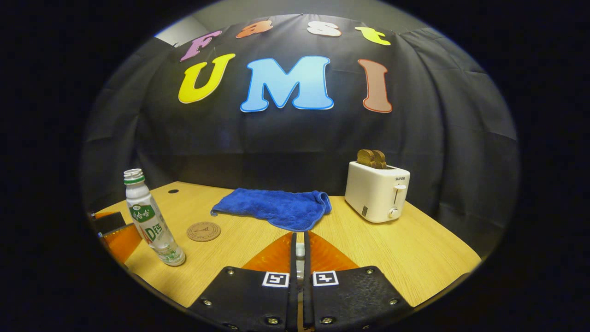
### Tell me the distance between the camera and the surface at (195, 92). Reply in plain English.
Looking through the camera, the surface at (195, 92) is about 47.8 cm away.

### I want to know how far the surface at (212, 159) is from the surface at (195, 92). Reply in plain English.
The distance from the surface at (212, 159) to the surface at (195, 92) is 38.9 cm.

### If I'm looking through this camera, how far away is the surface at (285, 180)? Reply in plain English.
The surface at (285, 180) sits 60.9 cm from the camera.

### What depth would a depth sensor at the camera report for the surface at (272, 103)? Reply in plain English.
From the viewpoint of this photo, the surface at (272, 103) is 53.4 cm away.

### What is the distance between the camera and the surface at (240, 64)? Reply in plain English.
From where the picture was taken, the surface at (240, 64) is about 48.3 cm away.

